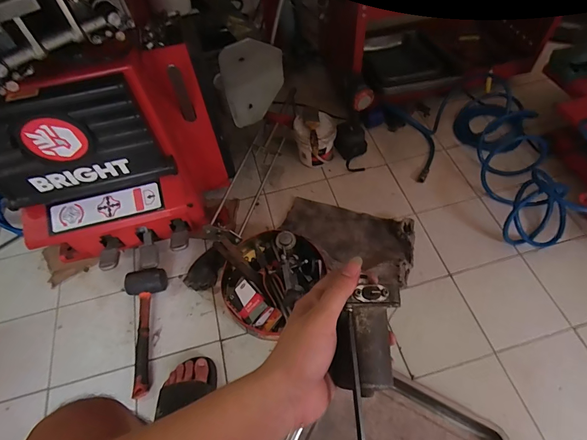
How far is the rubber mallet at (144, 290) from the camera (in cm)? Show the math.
Edge pixels: (145, 268), (145, 395)
True span ≈ 30.4 cm
Span in the image = 395 − 268 = 127 px
Focal length ≈ 350 px
Distance = focal length × true span / span in the image = 350 × 30.4 / 127 = 83.8 cm
